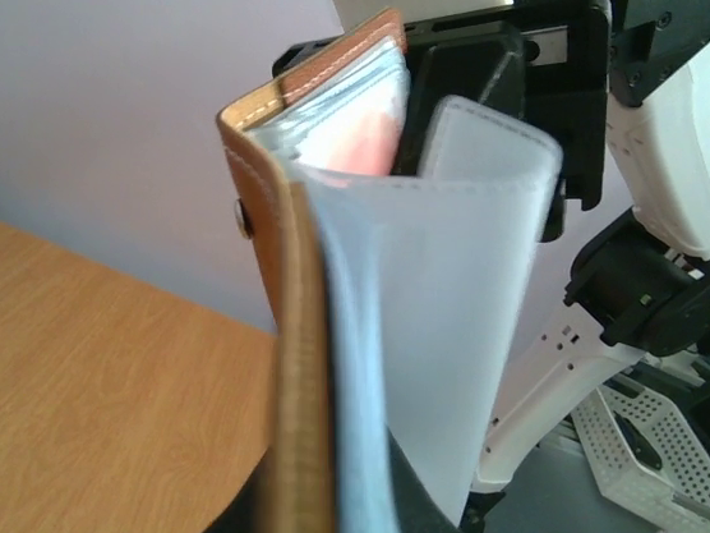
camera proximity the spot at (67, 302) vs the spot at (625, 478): The spot at (67, 302).
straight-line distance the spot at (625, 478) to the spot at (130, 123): 86.8 centimeters.
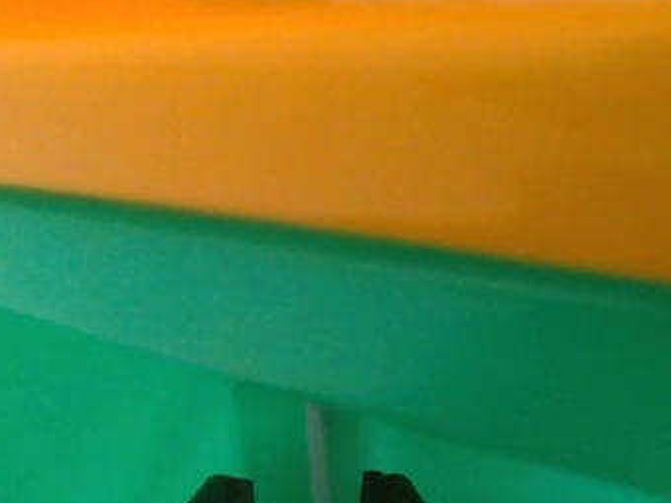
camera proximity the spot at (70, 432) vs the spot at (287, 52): The spot at (287, 52).
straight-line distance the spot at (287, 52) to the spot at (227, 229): 1.3 centimeters.
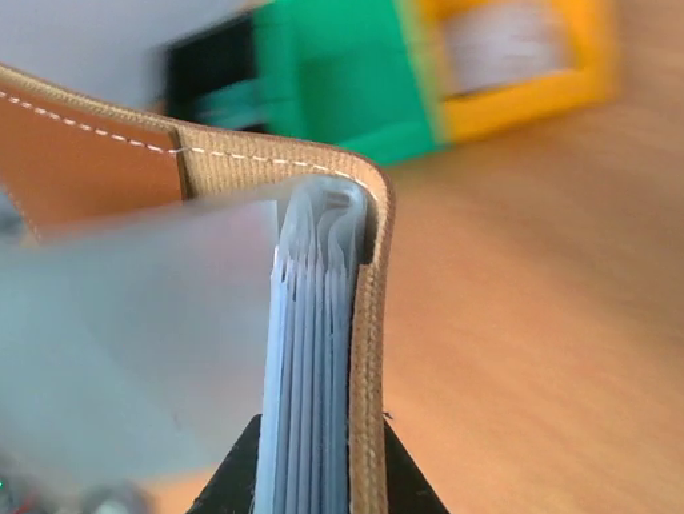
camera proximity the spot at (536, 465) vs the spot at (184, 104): The spot at (536, 465).
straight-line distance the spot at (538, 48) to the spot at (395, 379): 28.7 centimeters.
